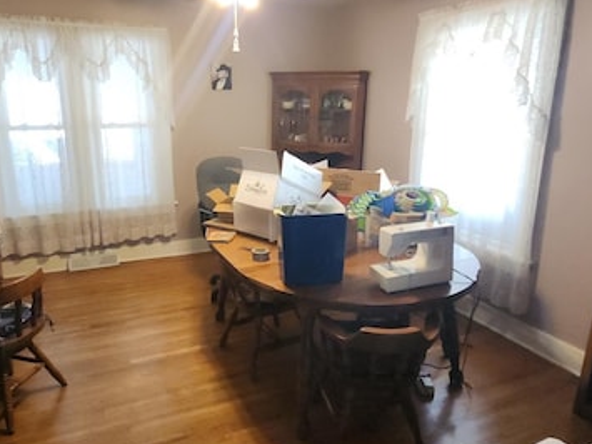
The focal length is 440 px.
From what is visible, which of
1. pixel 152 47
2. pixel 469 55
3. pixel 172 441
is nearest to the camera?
pixel 172 441

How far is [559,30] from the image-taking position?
256 centimetres

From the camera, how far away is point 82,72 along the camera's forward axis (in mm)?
3565

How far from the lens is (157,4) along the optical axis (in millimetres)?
3801

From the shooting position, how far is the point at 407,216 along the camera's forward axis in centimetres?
215

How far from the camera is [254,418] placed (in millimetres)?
2149

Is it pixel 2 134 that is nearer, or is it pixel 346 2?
pixel 2 134

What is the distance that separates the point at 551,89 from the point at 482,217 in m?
0.88

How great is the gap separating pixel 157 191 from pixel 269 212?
212 cm

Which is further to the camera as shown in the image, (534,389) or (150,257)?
(150,257)

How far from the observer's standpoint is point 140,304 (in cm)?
329

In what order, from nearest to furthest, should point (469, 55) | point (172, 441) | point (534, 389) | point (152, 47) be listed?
point (172, 441) < point (534, 389) < point (469, 55) < point (152, 47)

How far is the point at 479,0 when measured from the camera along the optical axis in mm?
2957

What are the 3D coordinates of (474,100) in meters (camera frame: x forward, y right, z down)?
(3.04, 1.16, -0.79)

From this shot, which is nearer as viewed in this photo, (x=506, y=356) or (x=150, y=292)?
(x=506, y=356)

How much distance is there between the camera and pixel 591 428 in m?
2.23

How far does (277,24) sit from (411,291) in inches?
134

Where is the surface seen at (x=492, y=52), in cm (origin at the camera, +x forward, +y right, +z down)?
(290, 122, -106)

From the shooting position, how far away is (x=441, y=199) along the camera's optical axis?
2.28m

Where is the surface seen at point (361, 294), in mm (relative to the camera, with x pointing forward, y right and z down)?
(1773, 248, 289)

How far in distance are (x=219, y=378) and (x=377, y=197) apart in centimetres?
132

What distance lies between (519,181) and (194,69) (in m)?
2.90

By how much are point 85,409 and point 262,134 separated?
3136 millimetres
